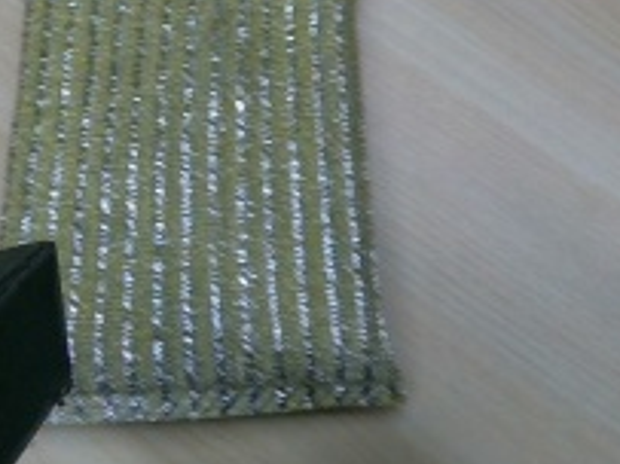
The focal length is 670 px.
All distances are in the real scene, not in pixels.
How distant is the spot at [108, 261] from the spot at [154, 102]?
4 centimetres
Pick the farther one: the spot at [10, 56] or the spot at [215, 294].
the spot at [10, 56]
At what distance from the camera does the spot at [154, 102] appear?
17 centimetres
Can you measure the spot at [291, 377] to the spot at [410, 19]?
10 centimetres
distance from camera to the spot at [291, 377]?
15 centimetres
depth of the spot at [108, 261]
16 centimetres
